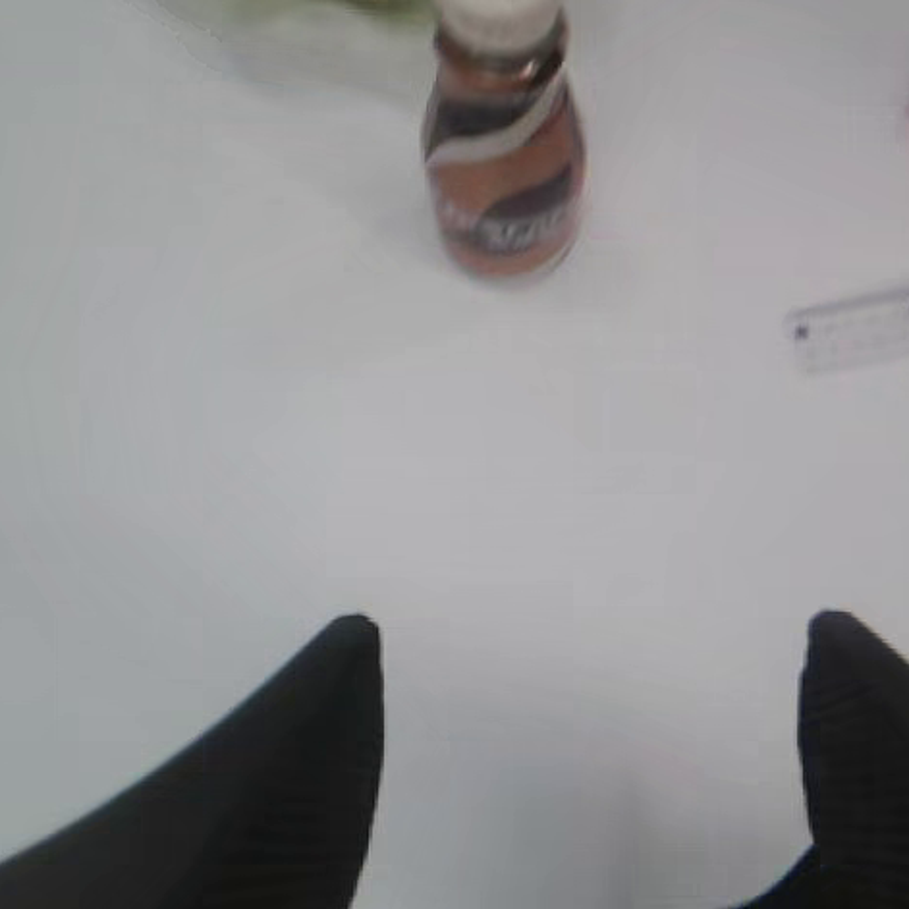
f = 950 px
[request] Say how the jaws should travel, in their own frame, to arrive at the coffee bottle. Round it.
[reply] left: 0.03 m / up: 0.05 m / forward: 0.20 m
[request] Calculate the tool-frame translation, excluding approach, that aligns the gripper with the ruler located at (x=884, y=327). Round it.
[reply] right: 0.13 m / down: 0.03 m
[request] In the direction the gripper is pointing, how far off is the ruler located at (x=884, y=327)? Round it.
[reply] 0.29 m
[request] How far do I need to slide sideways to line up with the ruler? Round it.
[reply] right: 0.13 m
